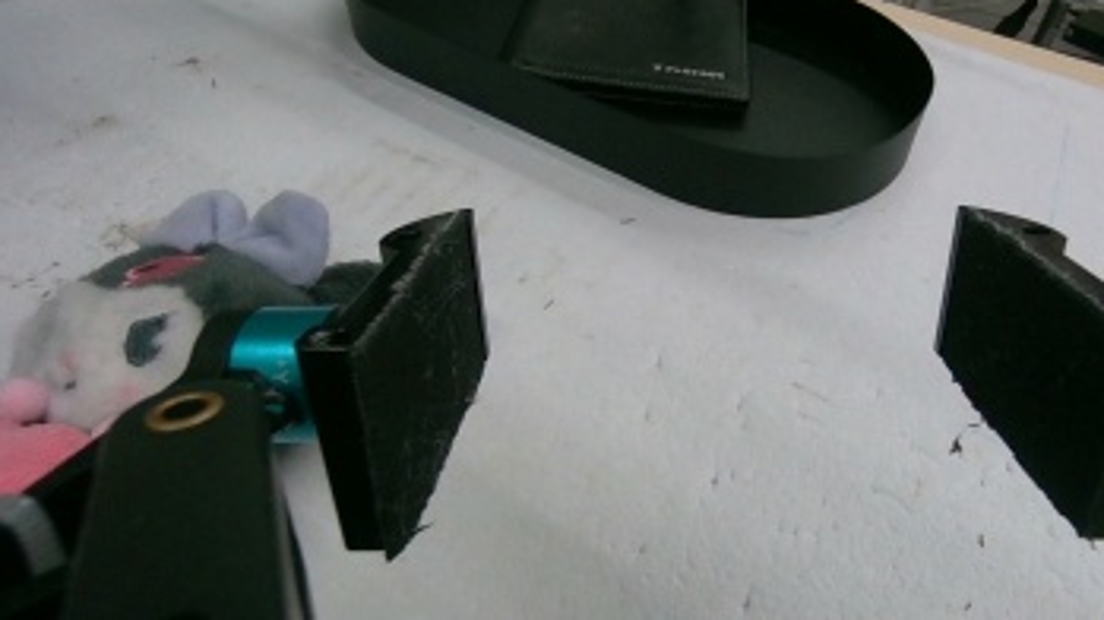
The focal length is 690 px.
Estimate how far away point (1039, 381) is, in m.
0.09
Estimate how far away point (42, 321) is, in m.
0.15
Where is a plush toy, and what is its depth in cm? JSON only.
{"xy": [105, 340], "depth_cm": 14.6}
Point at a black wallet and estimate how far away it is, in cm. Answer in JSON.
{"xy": [631, 39], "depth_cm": 32.2}
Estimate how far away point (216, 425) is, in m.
0.07
